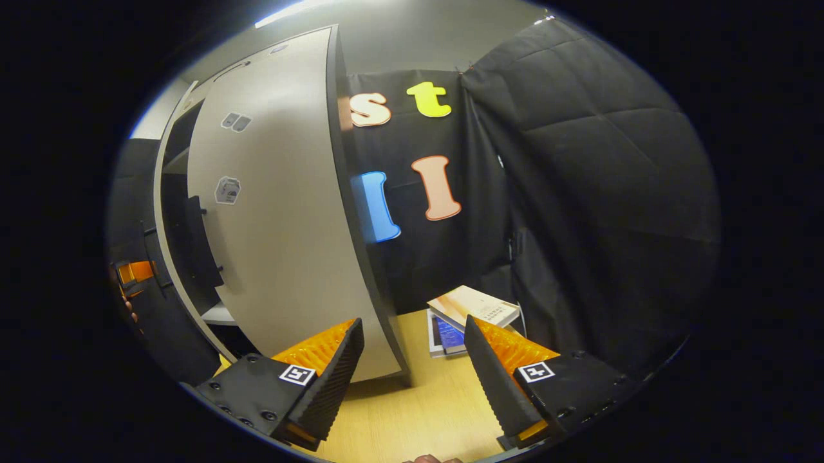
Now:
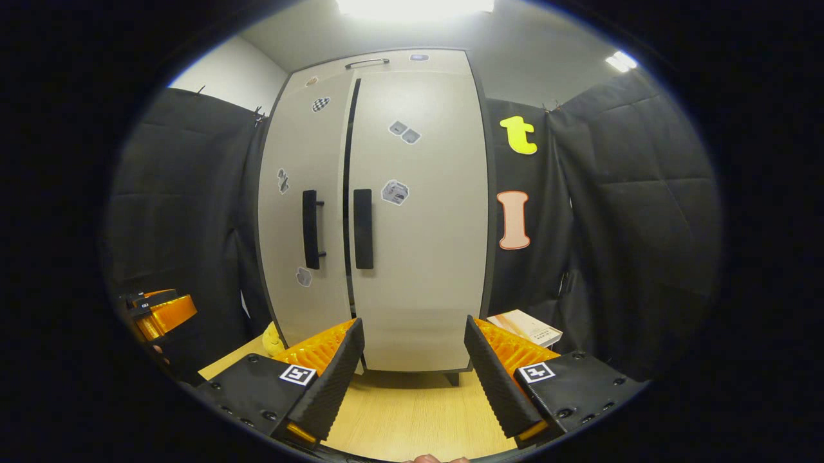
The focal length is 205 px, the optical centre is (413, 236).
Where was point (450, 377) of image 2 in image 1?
[400, 380]
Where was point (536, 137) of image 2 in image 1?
[450, 99]
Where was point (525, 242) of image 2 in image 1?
[456, 208]
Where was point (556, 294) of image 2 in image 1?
[507, 258]
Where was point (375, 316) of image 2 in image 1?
[269, 328]
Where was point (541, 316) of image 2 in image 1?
[494, 286]
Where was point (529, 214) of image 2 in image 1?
[453, 178]
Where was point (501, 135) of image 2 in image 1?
[409, 103]
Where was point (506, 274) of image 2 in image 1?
[442, 245]
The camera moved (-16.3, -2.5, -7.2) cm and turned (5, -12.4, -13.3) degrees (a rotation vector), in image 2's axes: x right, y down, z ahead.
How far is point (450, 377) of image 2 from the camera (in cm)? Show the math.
Same point in image 1: (400, 380)
Lens distortion: too large to triangulate
Depth by eye ≈ 47.7 cm
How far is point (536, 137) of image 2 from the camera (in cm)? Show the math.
Same point in image 1: (450, 99)
Lens distortion: too large to triangulate
Depth by eye ≈ 87.5 cm
